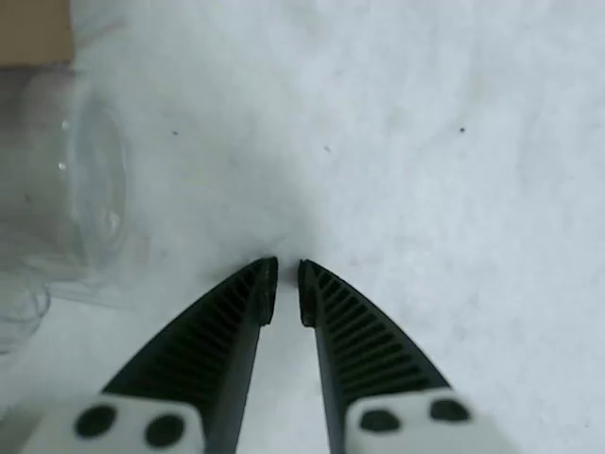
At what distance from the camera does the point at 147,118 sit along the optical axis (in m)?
0.11

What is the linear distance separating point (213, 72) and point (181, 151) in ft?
0.07

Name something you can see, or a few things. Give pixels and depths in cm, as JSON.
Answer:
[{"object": "nearby bottle", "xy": [91, 184], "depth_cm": 10.9}]

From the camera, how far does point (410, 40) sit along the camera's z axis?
0.10m

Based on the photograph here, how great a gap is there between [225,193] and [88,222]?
0.04 meters

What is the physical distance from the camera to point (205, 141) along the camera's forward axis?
0.361 ft

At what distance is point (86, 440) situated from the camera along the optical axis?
0.07 metres

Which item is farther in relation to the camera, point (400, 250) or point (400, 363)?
point (400, 250)

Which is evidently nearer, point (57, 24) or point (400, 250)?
point (57, 24)

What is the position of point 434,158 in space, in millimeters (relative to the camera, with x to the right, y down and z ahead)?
(33, -19, 116)

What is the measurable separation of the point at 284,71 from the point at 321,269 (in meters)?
0.05

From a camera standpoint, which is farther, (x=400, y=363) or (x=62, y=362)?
(x=62, y=362)

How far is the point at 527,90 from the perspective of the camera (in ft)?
0.36

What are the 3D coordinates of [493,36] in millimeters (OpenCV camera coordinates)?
(45, -47, 106)

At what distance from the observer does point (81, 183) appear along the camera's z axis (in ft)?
0.35

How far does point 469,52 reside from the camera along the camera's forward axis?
0.351 feet

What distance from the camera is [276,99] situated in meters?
0.11

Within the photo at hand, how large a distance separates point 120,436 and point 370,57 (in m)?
0.10
